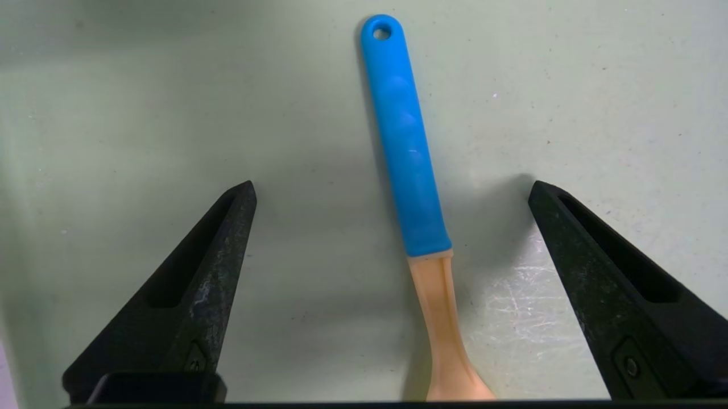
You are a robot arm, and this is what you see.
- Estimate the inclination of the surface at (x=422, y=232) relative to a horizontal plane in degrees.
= 5
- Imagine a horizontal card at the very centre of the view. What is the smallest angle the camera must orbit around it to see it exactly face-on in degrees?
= 8
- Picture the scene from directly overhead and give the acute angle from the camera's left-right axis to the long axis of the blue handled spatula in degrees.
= 75
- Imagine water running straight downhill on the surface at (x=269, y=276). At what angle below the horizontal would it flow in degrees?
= 0
